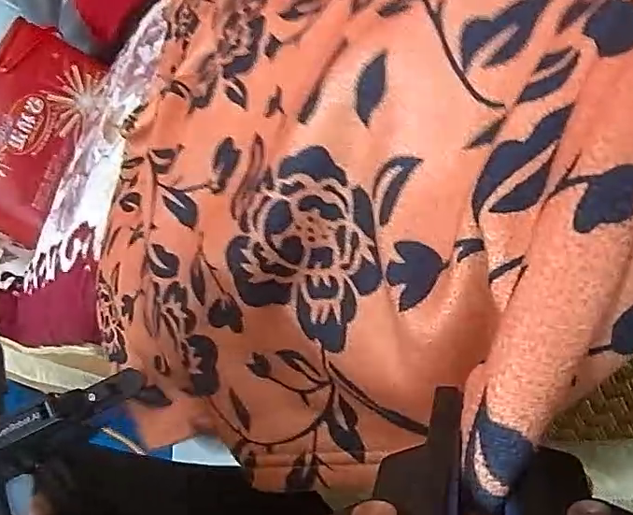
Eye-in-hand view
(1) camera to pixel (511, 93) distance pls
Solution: about 12.5 centimetres
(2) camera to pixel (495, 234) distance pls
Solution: about 11.5 centimetres
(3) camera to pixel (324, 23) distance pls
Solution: about 20.1 centimetres
